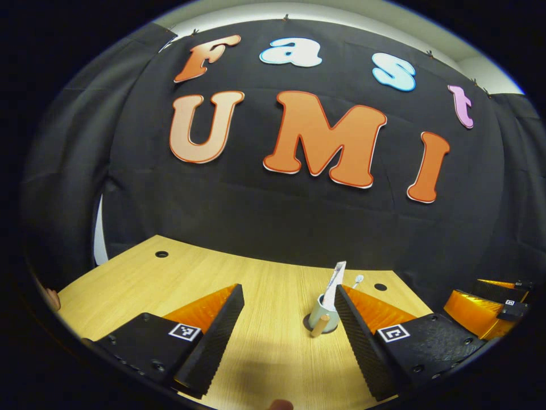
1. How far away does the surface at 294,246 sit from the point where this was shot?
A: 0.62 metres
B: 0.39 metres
A
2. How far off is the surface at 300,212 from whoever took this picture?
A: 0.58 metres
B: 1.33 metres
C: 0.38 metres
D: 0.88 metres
A
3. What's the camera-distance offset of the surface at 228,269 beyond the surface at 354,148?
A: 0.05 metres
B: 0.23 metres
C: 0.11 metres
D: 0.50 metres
C
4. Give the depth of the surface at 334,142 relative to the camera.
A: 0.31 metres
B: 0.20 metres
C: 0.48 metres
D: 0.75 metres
C
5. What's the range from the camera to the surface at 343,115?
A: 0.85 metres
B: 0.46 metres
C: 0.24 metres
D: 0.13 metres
B
